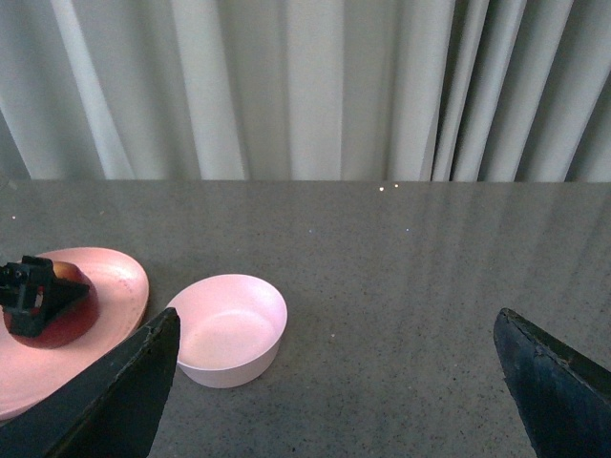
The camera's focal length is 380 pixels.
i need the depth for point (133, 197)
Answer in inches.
Roughly 27.0 in from the viewpoint.
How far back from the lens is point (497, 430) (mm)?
I'd estimate 318 mm.
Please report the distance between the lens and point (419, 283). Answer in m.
I'd say 0.478 m.
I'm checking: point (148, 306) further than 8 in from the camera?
yes
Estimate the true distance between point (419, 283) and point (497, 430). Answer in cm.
Looks like 19.1 cm.
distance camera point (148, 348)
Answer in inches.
I'd say 3.2 in.
